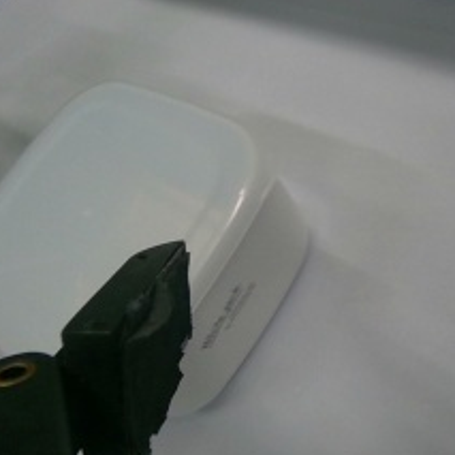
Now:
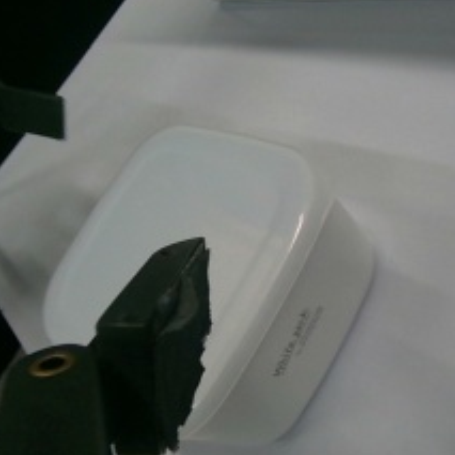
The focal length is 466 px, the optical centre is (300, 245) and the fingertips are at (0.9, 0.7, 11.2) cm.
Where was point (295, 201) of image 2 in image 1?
[236, 177]
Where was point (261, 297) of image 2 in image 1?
[195, 270]
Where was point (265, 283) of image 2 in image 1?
[200, 255]
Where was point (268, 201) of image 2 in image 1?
[208, 173]
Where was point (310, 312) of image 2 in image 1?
[242, 288]
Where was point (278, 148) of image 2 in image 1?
[223, 120]
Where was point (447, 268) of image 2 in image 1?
[384, 255]
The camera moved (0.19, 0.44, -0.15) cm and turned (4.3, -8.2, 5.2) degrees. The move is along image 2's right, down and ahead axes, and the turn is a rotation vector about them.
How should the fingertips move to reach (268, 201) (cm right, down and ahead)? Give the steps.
Match in image 1: (208, 173)
Lens distortion: small, but the point shifts too little to triangulate reliably
Depth ≈ 15.9 cm
Right of the camera = (x - centre x) * depth / focal length = (268 - 300) * 15.9 / 466 = -1.1 cm
Down from the camera = (y - centre y) * depth / focal length = (201 - 245) * 15.9 / 466 = -1.5 cm
From the fingertips = (right, down, depth) - fingertips = (-1.1, -1.5, 15.9) - (0.9, 0.7, 11.2) = (-2.0, -2.2, 4.7) cm
Between the fingers? no
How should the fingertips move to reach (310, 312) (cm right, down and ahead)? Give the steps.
Match in image 1: (242, 288)
Lens distortion: small
Corrected for the turn = (242, 288) rotated by (-4.3, 8.2, -5.2) degrees = (314, 325)
Shift in y = 325 - 312 = 13 px
Pixels from centre = 325 - 245 = 80 px
Depth = (focal length * move down - pixels from centre * move ahead) / shift = (466 * 0.44 - 80 * (-0.15)) / 13 = (205.04 - (-12)) / 13 = 217.04 / 13 = 16.7 cm
Right of the camera = (x - centre x) * depth / focal length = (310 - 300) * 16.7 / 466 = 0.4 cm
Down from the camera = (y - centre y) * depth / focal length = (312 - 245) * 16.7 / 466 = 2.4 cm
From the fingertips = (right, down, depth) - fingertips = (0.4, 2.4, 16.7) - (0.9, 0.7, 11.2) = (-0.5, 1.7, 5.5) cm
Between the fingers? no
